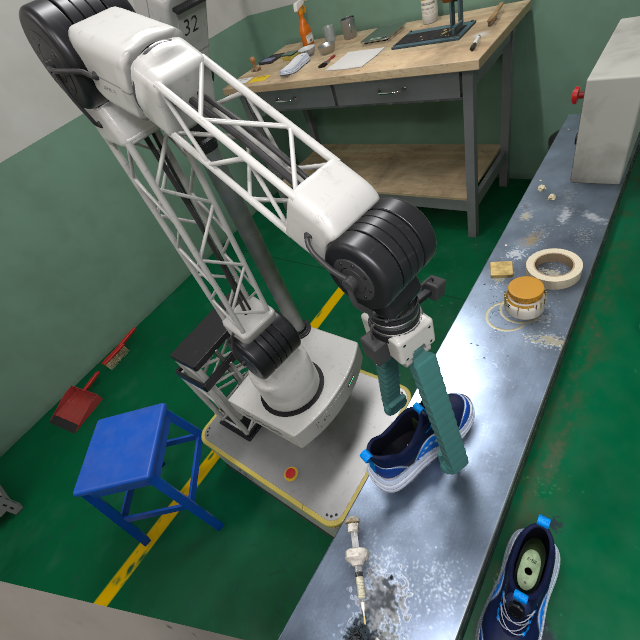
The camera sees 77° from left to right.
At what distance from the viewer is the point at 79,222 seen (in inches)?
85.03

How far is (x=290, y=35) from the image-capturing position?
258.3cm

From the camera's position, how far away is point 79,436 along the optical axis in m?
2.071

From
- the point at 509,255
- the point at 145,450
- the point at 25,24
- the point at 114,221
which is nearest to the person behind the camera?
the point at 25,24

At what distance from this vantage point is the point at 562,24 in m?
1.810

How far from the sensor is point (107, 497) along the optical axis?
177.1 cm

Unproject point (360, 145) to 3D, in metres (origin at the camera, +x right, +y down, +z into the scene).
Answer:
(0.285, -1.230, 2.815)

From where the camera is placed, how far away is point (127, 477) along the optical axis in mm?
1259

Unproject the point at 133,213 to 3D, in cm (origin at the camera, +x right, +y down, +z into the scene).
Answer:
(-111.1, -63.4, 237.8)

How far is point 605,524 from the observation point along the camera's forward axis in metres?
0.617

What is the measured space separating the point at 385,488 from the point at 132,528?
1.235 metres

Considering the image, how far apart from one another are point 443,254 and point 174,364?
1605mm

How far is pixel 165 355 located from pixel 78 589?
1.131m

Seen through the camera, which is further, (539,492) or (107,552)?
(107,552)

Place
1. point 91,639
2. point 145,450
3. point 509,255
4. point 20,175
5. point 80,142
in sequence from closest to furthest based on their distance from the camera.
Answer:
point 91,639
point 509,255
point 145,450
point 20,175
point 80,142

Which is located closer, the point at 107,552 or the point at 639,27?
the point at 639,27

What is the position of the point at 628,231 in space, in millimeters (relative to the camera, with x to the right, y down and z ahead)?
(764, -219, 989)

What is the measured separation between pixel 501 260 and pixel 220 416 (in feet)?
3.502

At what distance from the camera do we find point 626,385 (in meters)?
0.746

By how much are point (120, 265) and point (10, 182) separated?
65.9 centimetres

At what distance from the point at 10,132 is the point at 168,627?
2225 mm

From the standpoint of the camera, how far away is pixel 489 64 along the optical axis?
1.757m

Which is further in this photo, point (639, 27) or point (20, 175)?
point (20, 175)
